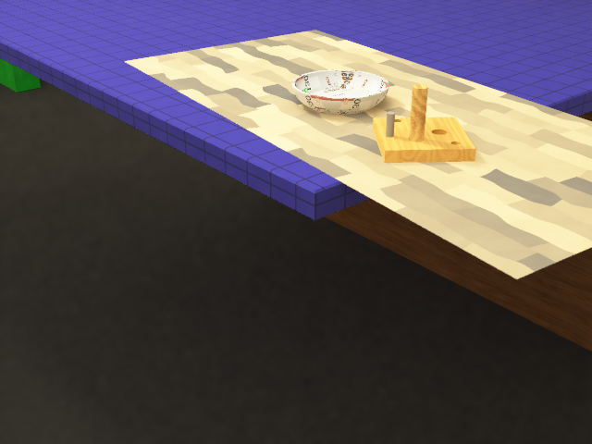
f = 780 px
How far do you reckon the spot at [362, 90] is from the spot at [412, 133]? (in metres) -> 0.183 m.
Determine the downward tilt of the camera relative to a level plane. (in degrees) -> 27°.
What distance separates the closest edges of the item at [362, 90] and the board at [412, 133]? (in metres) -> 0.035 m.
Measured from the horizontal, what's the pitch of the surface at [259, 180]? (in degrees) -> 90°.
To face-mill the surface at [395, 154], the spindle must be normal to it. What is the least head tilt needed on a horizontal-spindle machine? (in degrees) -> 1°.
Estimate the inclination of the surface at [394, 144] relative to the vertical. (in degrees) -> 90°.
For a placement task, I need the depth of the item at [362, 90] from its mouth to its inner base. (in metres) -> 0.019 m.
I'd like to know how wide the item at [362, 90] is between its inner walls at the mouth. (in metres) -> 0.101 m.
